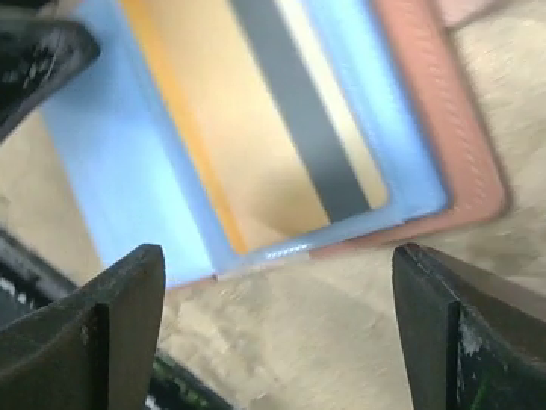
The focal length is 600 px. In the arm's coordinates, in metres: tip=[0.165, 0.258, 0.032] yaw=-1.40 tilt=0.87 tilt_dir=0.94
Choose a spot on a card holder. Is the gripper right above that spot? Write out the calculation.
Card holder: at (244, 130)
Spot straight below the gripper: (305, 241)
Gap right in the picture: about -0.020 m
Gap up in the picture: about 0.028 m
Picture right, in the arm's axes = (cos(yaw), sin(yaw)) = (cos(-1.40), sin(-1.40)) = (0.170, -0.985)
Picture up, in the arm's axes = (-sin(yaw), cos(yaw)) = (0.985, 0.170)
Move = gap right * picture right + gap up * picture up = -0.020 * (0.170, -0.985) + 0.028 * (0.985, 0.170) = (0.024, 0.024) m
Goal = tip + move = (0.165, 0.258) + (0.024, 0.024) = (0.189, 0.282) m
Distance to move = sqrt(0.024^2 + 0.024^2) = 0.034 m
Lined up (within 0.02 m)? 0.034 >= 0.02, so no
